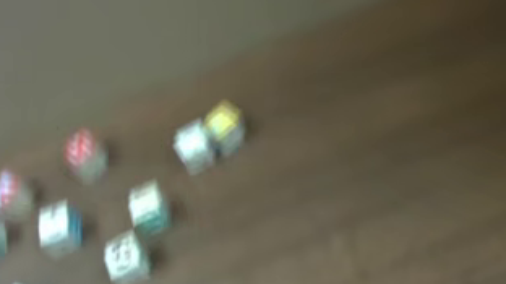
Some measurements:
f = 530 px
How wide do my fingers need to spread to hold the bee cube seen at (127, 262), in centimeters? Use a full sentence.
=> From the image, the width of the bee cube seen at (127, 262) is estimated at 3.9 cm.
